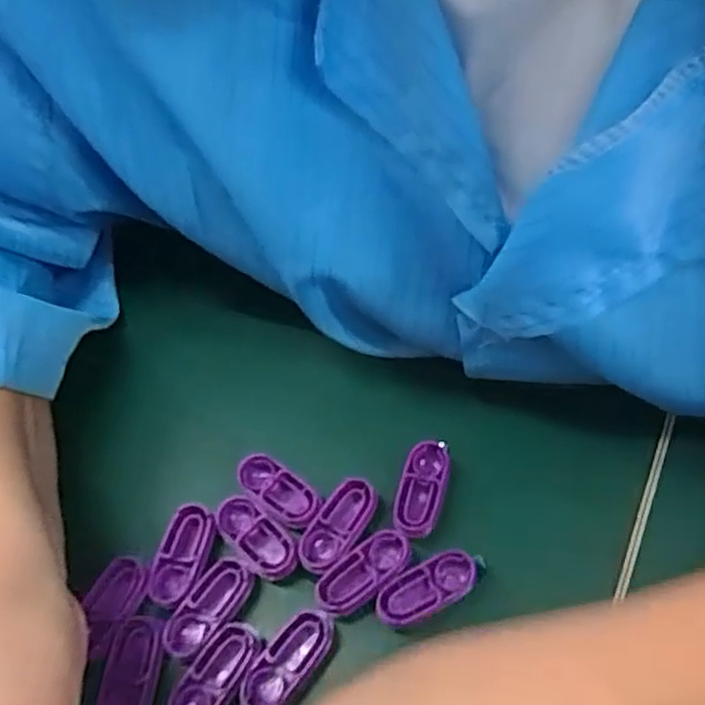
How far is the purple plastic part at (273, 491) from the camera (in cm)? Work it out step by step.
Edges: (241, 460), (312, 517)
True size ≈ 3.2 cm
Size in pixels = √((312 − 241)² + (517 − 460)²) = 91 px
Focal length ≈ 730 px
Depth = focal length × true size ÷ size in pixels = 730 × 3.2 ÷ 91 = 25.7 cm
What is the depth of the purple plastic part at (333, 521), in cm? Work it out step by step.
Edges: (369, 482), (305, 570)
True size ≈ 3.7 cm
Size in pixels = √((369 − 305)² + (570 − 482)²) = 109 px
Depth = focal length × true size ÷ size in pixels = 730 × 3.7 ÷ 109 = 24.8 cm
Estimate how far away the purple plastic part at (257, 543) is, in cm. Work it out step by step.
Edges: (220, 504), (293, 572)
True size ≈ 3.4 cm
Size in pixels = √((293 − 220)² + (572 − 504)²) = 100 px
Depth = focal length × true size ÷ size in pixels = 730 × 3.4 ÷ 100 = 24.8 cm
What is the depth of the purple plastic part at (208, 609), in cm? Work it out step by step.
Edges: (243, 565), (172, 657)
True size ≈ 3.8 cm
Size in pixels = √((243 − 172)² + (657 − 565)²) = 116 px
Depth = focal length × true size ÷ size in pixels = 730 × 3.8 ÷ 116 = 23.9 cm
